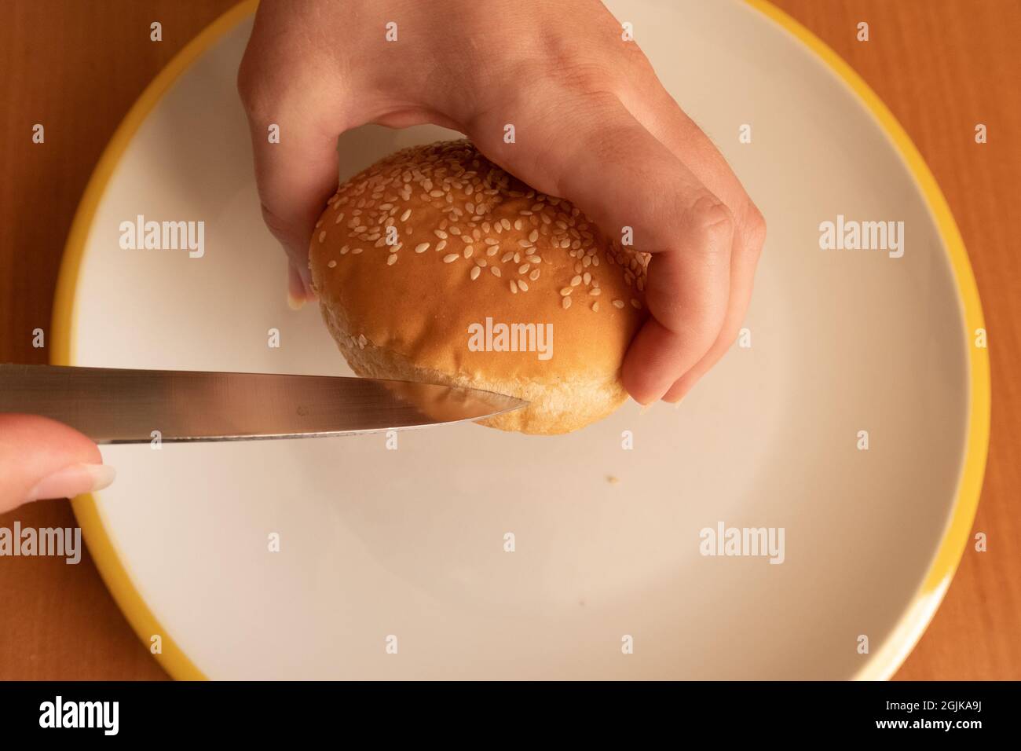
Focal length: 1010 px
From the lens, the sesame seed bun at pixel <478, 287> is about 23.3 centimeters away.
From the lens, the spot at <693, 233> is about 22.3 centimeters away.
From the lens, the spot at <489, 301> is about 23.2 centimeters away.
